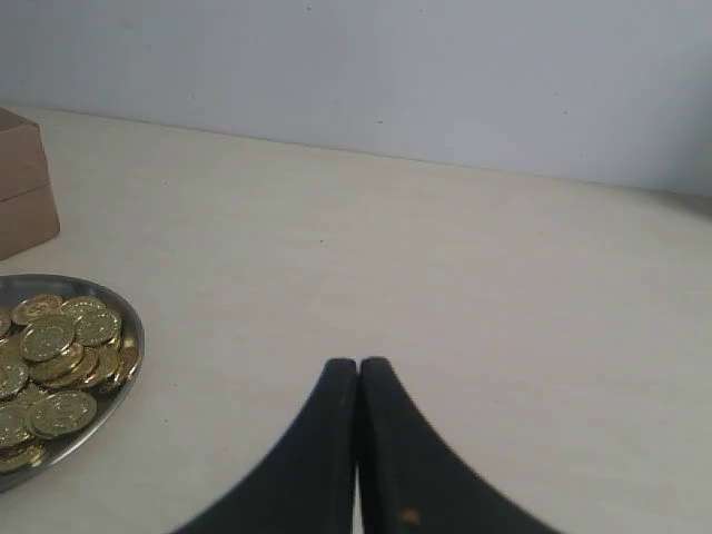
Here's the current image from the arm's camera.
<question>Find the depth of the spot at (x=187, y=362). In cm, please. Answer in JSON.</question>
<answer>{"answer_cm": 37.5}</answer>
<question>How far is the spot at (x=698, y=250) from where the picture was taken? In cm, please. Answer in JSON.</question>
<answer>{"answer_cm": 53.8}</answer>
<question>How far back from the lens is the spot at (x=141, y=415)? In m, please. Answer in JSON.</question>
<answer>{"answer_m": 0.336}</answer>
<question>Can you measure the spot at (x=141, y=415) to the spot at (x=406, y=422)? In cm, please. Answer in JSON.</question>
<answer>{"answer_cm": 29.3}</answer>
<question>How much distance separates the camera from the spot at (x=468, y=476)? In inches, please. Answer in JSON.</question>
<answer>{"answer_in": 2.9}</answer>
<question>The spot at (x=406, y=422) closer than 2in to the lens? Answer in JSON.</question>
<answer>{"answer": false}</answer>
